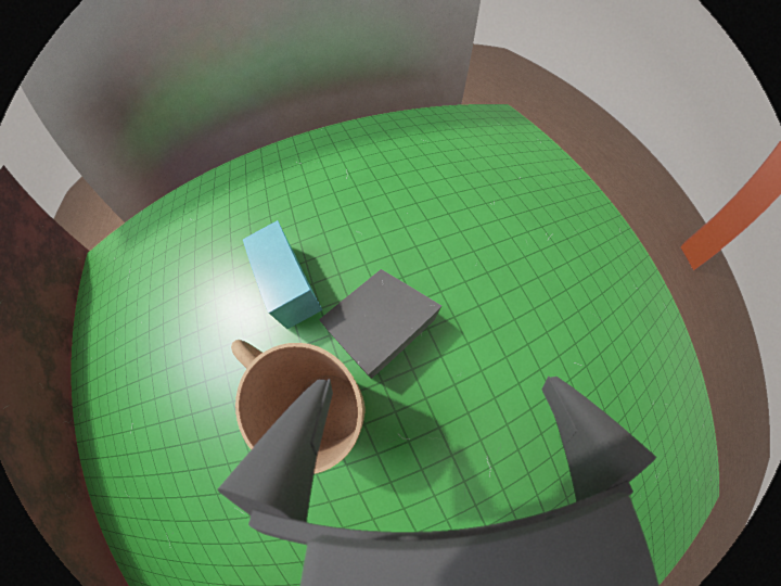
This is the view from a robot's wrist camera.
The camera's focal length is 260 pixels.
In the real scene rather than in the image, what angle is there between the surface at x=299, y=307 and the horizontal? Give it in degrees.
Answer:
90 degrees
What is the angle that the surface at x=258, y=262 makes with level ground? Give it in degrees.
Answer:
0 degrees
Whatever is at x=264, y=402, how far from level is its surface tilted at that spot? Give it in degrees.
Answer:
86 degrees
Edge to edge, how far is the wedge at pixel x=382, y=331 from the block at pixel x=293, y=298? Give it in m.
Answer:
0.005 m
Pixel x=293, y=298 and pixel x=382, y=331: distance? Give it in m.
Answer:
0.073 m
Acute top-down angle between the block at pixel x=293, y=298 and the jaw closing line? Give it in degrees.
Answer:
57 degrees
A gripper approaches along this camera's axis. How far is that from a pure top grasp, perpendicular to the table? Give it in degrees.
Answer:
24 degrees
